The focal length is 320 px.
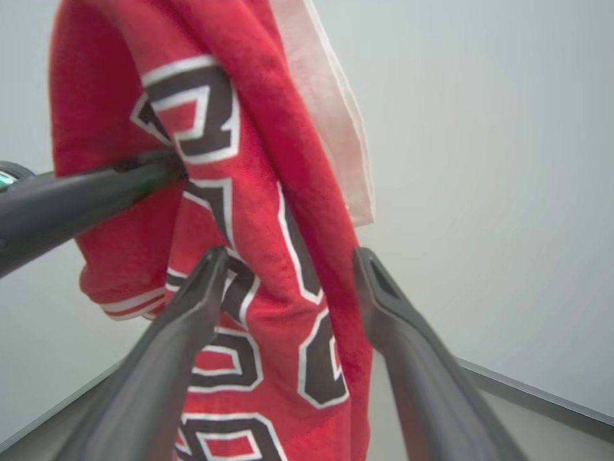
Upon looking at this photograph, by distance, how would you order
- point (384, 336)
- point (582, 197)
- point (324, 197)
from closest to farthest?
1. point (384, 336)
2. point (324, 197)
3. point (582, 197)

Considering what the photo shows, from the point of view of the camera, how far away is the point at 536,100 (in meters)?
0.461

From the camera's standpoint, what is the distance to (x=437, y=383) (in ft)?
0.210

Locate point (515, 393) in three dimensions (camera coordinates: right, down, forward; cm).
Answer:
(43.7, 34.1, 68.2)

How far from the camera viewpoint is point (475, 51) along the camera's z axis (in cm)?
46.9

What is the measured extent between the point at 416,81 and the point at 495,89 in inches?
4.53

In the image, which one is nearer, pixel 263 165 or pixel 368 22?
pixel 263 165

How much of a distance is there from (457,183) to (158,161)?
1.766ft

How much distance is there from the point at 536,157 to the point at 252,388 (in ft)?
1.768

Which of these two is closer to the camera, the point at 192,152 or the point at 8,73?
the point at 192,152

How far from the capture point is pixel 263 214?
99mm

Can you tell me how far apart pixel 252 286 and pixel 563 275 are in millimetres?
602

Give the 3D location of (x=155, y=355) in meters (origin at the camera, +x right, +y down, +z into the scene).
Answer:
(-0.033, 0.027, 0.065)

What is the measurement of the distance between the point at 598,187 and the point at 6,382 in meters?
0.948

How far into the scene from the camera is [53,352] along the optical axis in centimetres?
49.7

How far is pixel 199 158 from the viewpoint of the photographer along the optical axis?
0.295 feet

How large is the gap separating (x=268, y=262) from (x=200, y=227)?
0.034 metres

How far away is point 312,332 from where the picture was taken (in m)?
0.116

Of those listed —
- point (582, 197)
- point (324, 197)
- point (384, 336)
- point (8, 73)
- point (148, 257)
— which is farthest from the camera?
point (582, 197)

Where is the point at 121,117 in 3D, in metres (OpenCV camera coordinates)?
(-0.071, -0.043, 0.112)

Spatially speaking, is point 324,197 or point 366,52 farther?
point 366,52

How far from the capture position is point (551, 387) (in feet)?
1.987

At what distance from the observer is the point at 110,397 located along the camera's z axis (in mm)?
57
